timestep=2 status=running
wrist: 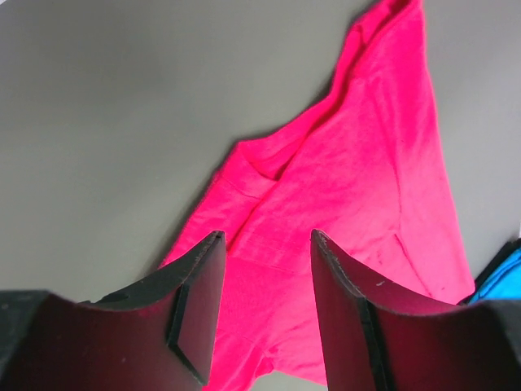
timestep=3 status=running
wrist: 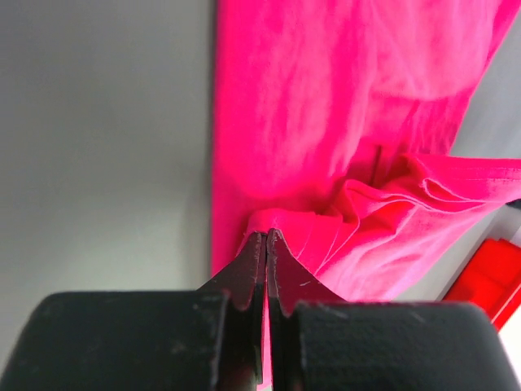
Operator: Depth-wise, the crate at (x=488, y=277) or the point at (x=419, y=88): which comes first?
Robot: The point at (x=419, y=88).
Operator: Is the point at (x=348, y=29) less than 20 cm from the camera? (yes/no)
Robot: Yes.
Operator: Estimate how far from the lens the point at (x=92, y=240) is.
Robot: 13 cm.
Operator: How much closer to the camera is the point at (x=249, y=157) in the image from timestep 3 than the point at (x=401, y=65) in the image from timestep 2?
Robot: 12 cm.
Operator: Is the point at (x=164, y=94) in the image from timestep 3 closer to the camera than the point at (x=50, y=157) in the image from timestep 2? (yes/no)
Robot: Yes.
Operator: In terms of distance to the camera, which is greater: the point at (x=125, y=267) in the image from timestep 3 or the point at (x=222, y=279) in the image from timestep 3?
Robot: The point at (x=125, y=267) in the image from timestep 3.
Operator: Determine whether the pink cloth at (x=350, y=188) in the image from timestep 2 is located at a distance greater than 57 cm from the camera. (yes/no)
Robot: No.
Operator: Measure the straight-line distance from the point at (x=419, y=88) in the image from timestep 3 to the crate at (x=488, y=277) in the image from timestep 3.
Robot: 48 cm.
